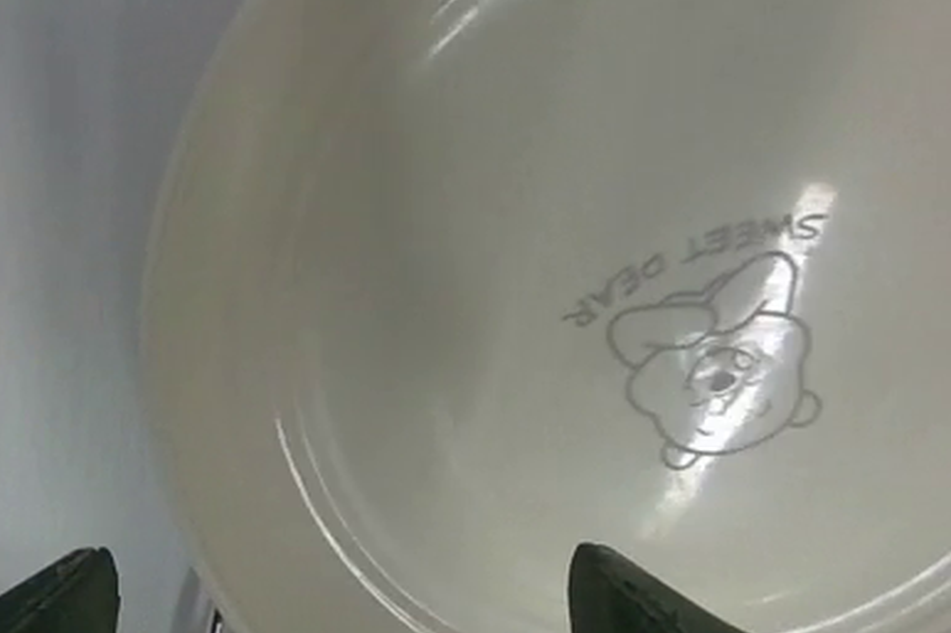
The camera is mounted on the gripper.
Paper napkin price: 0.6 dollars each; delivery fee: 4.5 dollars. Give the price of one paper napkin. 0.6 dollars
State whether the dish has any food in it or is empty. The dish is empty.
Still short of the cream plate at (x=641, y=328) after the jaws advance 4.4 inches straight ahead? no
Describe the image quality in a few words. slightly blurry, with bright glare
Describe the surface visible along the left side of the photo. a smooth, bluish-grey surface
